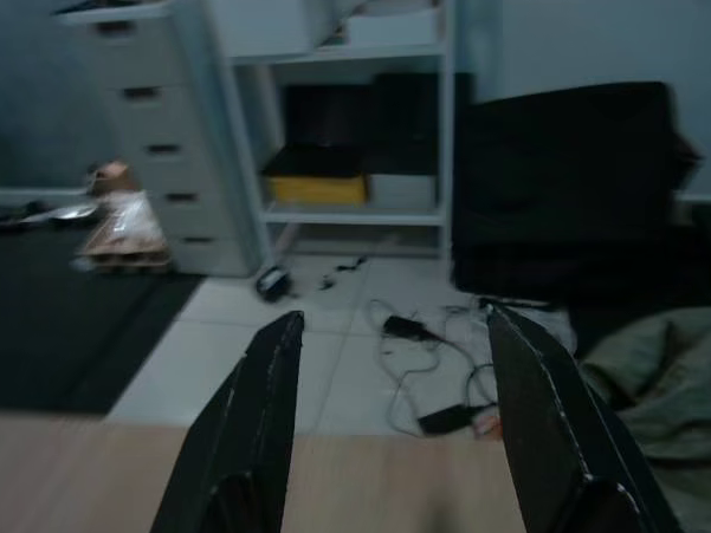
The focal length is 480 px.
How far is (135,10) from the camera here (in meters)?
0.98

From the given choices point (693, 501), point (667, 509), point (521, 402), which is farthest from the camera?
point (693, 501)

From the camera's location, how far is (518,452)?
3.45 inches

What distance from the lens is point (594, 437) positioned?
69 millimetres

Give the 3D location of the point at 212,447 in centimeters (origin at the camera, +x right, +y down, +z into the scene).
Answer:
(-2.0, 2.6, 6.9)

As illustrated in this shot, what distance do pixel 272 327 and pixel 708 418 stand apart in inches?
19.71

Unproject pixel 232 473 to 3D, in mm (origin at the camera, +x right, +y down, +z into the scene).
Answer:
(-17, 28, 65)

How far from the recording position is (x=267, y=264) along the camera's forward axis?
4.576 feet

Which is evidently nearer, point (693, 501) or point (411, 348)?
point (693, 501)

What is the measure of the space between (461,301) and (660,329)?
27.07 inches

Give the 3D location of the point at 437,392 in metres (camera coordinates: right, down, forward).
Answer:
(0.176, 0.273, 1.050)

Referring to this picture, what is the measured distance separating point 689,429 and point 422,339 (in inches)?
28.23

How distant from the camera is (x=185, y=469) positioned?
70 millimetres

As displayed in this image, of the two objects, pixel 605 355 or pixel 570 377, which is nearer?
pixel 570 377

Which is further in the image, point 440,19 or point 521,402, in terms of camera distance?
point 440,19

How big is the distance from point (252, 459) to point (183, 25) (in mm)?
1150

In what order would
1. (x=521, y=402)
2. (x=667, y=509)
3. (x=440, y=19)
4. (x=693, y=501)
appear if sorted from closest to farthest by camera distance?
(x=667, y=509) → (x=521, y=402) → (x=693, y=501) → (x=440, y=19)

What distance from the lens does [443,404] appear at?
1.02 m

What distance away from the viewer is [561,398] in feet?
0.25

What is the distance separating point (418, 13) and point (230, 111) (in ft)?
1.61

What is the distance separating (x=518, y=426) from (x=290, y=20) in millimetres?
1089

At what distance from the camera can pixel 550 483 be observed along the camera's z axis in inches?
2.94

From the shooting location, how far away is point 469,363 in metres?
1.09
